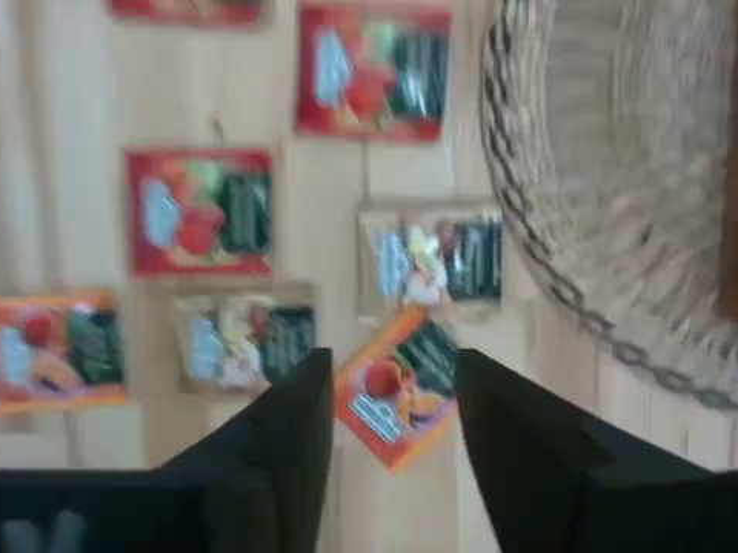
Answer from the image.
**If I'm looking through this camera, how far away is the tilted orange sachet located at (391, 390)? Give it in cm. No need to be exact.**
28

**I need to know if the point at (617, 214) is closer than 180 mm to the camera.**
No

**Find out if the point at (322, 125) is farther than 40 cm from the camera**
No

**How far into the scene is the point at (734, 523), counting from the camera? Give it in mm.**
40

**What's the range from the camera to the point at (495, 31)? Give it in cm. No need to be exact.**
25

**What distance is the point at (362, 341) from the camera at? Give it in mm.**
275

